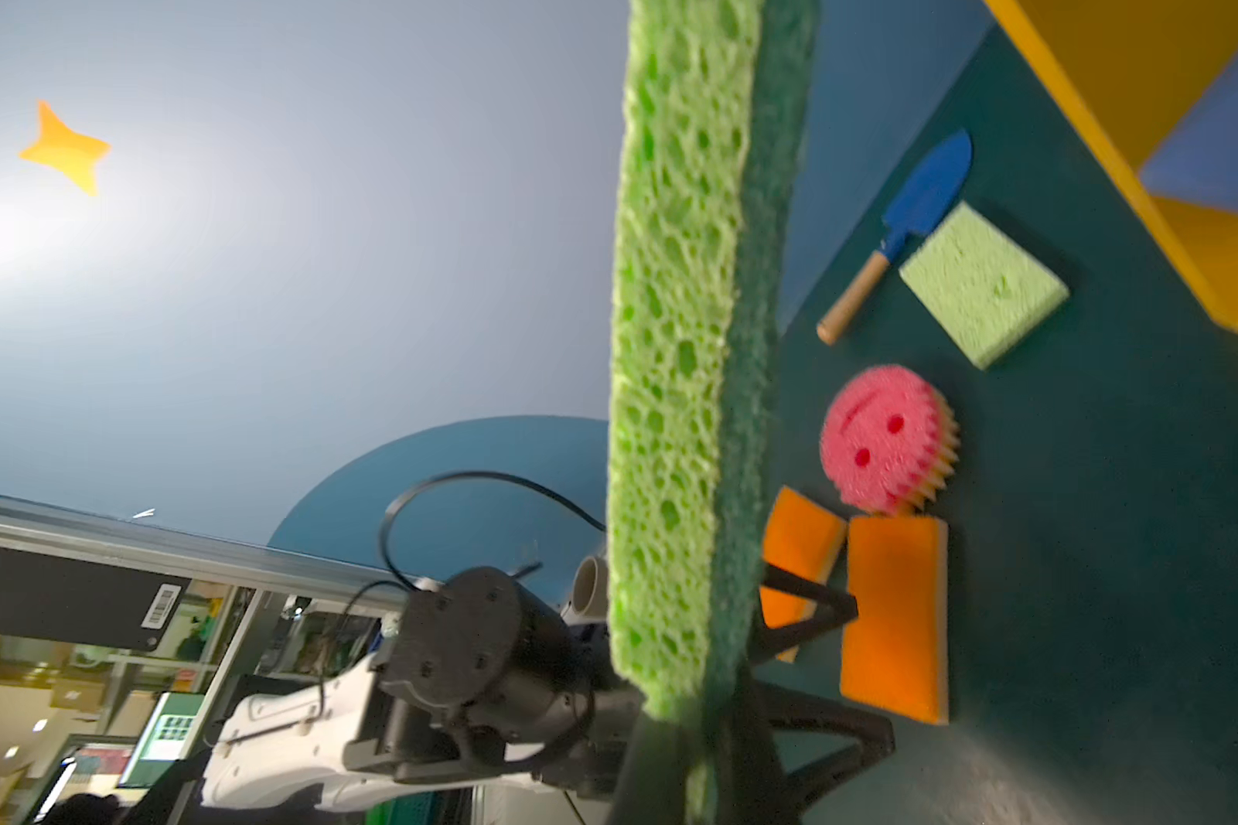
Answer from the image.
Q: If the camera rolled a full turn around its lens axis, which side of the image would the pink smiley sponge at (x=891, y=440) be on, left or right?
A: Right.
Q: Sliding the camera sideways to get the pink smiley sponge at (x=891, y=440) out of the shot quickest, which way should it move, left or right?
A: Left.
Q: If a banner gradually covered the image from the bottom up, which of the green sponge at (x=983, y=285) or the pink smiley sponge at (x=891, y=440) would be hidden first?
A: The pink smiley sponge.
